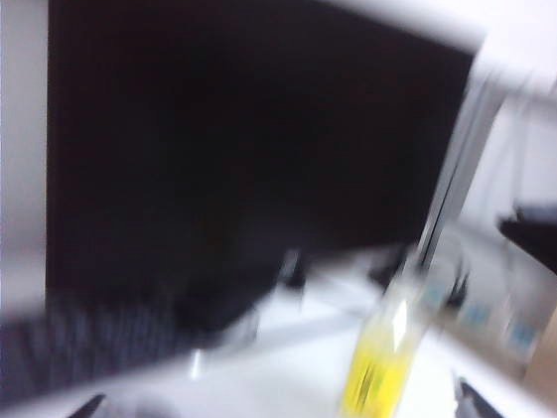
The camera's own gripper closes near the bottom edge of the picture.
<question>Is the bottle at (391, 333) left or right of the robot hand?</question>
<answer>right</answer>
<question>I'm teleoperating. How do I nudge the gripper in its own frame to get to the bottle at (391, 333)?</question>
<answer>right 6.9cm, down 21.8cm, forward 25.8cm</answer>
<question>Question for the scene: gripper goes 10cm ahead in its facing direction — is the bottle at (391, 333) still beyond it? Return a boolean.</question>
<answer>true</answer>
